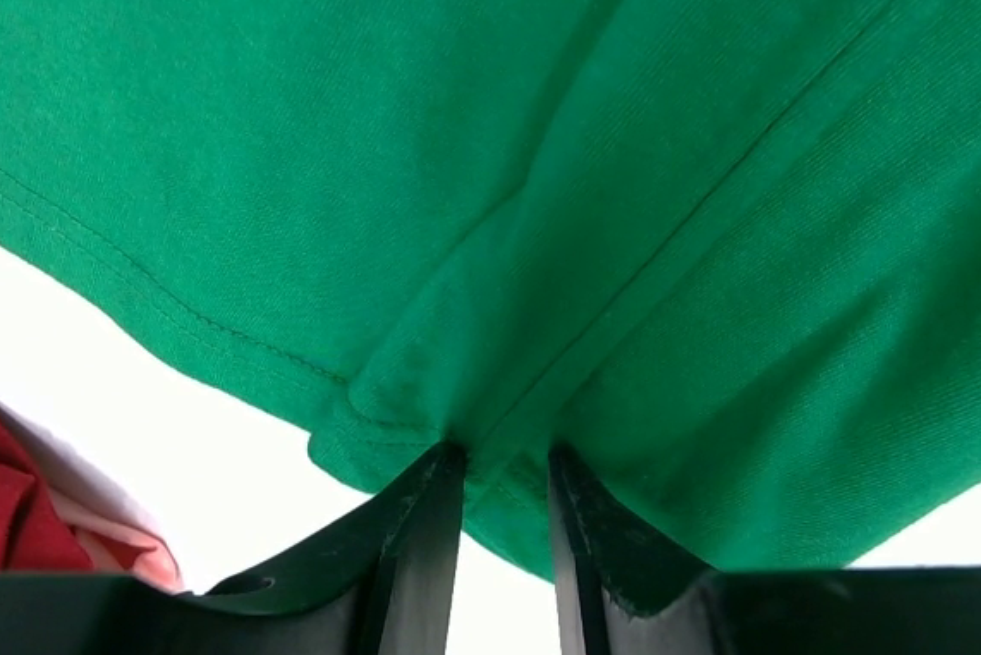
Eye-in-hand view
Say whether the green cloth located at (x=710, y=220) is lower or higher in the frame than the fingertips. Higher
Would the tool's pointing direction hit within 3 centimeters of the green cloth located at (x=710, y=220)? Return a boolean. False
